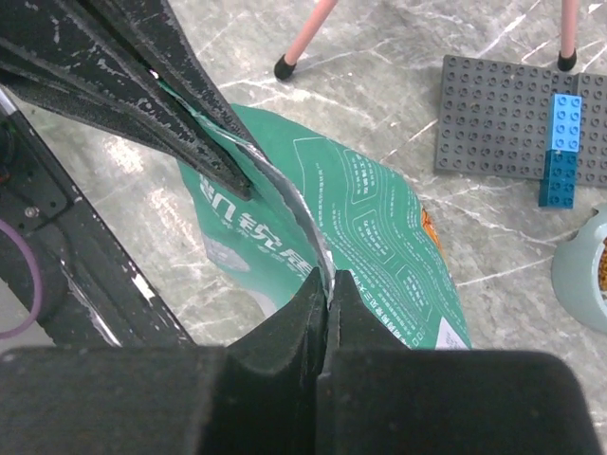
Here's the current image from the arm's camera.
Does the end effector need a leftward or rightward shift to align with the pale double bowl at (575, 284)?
right
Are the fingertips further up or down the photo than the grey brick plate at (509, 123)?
down
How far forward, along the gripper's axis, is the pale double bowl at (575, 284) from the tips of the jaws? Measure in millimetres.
167 mm
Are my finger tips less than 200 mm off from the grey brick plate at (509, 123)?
no
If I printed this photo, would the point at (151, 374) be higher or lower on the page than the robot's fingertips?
lower
